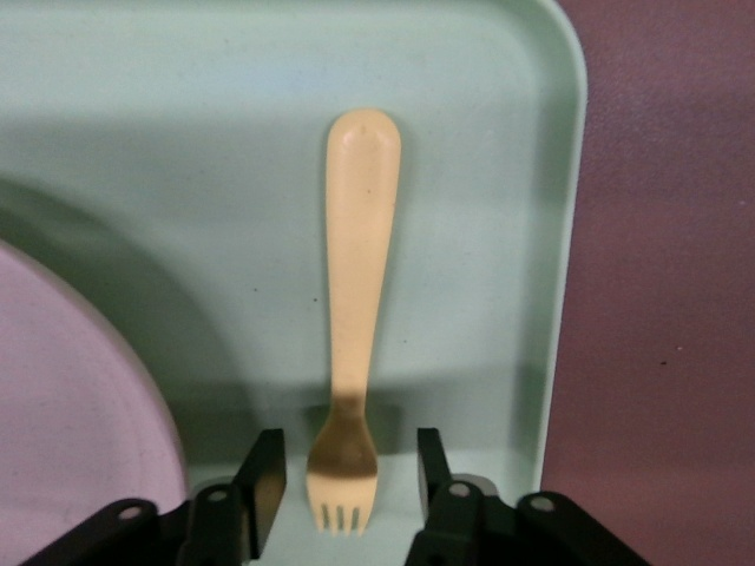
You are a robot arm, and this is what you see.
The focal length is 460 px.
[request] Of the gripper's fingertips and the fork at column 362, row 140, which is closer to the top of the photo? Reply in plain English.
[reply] The fork at column 362, row 140 is closer to the top edge than the gripper's fingertips.
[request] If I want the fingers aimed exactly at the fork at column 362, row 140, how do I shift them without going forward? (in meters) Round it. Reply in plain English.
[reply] Go 0.01 metres to the right and 0.10 metres up.
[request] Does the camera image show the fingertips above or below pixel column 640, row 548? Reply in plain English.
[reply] The fingertips appear above pixel column 640, row 548 in the camera image.
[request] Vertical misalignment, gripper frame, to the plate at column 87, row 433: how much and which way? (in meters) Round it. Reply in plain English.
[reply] Jog 0.01 metres up.
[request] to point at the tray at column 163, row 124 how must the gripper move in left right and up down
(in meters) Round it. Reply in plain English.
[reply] You'd go 0.05 metres to the left and 0.11 metres up.
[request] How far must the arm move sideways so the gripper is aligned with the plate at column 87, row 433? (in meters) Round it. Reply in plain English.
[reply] 0.09 metres to the left or so.
